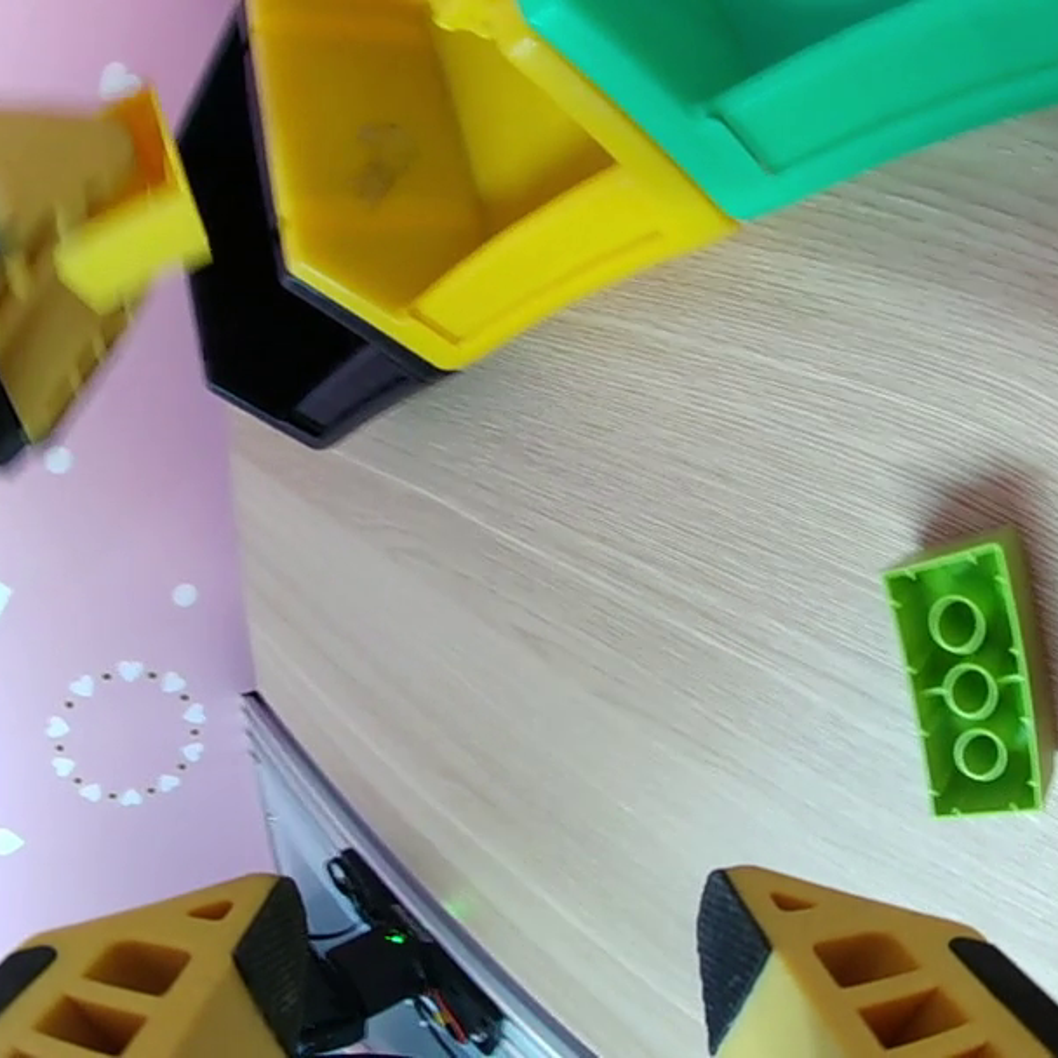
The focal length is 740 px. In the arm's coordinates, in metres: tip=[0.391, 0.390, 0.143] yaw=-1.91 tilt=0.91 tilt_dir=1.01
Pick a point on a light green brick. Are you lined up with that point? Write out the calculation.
Light green brick: at (970, 679)
Going straight down, the gripper lands at: (898, 637)
Offset right in the picture ≈ 0.027 m
Offset up in the picture ≈ 0.003 m
Picture right, in the arm's axes = (cos(yaw), sin(yaw)) = (cos(-1.91), sin(-1.91)) = (-0.333, -0.943)
Picture up, in the arm's axes = (-sin(yaw), cos(yaw)) = (0.943, -0.333)
Move = offset right × picture right + offset up × picture up = 0.027 × (-0.333, -0.943) + 0.003 × (0.943, -0.333) = (-0.006, -0.026) m
New position = tip + move = (0.391, 0.390) + (-0.006, -0.026) = (0.385, 0.364) m
Length of the move = √((-0.006)² + (-0.026)²) = 0.027 m
Lined up (within 0.02 m)? 0.027 ≥ 0.02, so no
